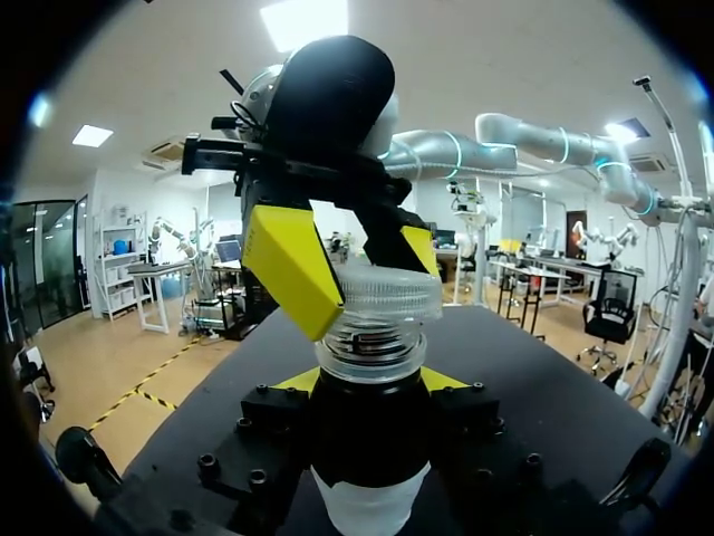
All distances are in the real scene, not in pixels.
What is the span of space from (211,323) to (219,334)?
0.465ft

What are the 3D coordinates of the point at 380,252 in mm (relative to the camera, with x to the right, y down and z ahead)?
(9, -13, 134)

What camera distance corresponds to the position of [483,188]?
4.395 meters

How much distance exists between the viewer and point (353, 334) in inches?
2.96

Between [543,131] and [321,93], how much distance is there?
0.658 meters

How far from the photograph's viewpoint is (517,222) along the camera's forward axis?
175.75 inches

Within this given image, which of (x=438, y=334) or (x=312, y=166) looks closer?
(x=312, y=166)

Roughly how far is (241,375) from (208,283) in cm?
225.3

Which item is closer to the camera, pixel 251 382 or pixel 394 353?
pixel 394 353

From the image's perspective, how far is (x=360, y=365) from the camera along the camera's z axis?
0.076 metres

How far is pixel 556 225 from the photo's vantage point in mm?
4246

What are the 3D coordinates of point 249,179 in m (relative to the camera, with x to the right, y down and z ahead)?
(-0.052, -0.043, 0.091)

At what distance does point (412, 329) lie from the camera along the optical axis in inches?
3.09

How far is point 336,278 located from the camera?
0.073 m

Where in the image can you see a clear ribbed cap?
(385,294)

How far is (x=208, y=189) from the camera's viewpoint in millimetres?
4305

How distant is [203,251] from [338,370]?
250.5cm
